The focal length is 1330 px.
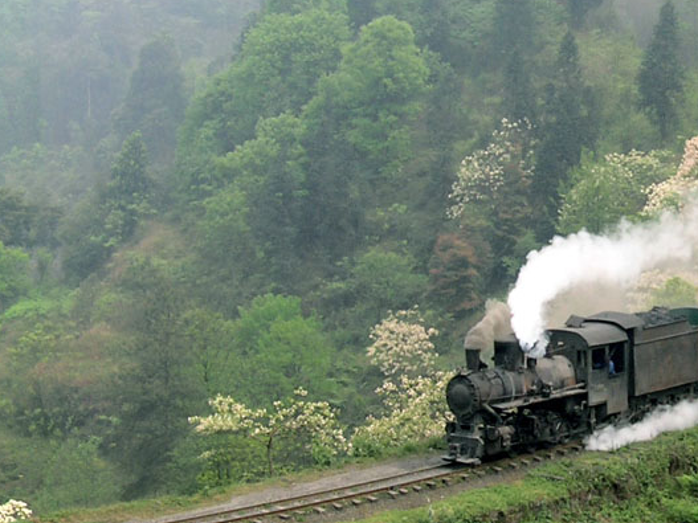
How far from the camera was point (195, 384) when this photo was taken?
59132 millimetres

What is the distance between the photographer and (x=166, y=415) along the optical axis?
58.8 metres

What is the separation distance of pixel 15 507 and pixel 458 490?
16.2m

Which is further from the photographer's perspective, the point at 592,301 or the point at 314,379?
the point at 314,379

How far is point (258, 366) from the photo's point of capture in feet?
210

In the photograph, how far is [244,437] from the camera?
155 feet

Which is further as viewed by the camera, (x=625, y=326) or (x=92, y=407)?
(x=92, y=407)

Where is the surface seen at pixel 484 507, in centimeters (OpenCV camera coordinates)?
(262, 481, 2565)

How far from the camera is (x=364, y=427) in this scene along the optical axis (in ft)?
164

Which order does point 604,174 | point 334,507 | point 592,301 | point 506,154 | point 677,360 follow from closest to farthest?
point 334,507 < point 677,360 < point 592,301 < point 604,174 < point 506,154

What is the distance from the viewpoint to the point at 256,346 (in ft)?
228

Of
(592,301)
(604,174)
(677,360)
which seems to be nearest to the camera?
(677,360)

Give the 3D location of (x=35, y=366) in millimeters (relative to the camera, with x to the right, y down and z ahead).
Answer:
(-17329, 5894, 76296)

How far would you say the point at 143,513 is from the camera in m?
27.4

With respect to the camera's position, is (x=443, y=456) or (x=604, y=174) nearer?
(x=443, y=456)

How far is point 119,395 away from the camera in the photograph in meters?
62.6

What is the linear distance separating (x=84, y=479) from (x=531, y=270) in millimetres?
31719

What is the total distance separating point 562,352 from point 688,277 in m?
16.0

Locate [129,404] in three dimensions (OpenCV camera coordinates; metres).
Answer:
(-9.73, 6.42, 60.56)

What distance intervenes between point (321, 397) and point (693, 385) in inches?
1233

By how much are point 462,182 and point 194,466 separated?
1116 inches

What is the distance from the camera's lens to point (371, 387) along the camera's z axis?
66554 mm

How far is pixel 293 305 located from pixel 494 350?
43589 mm
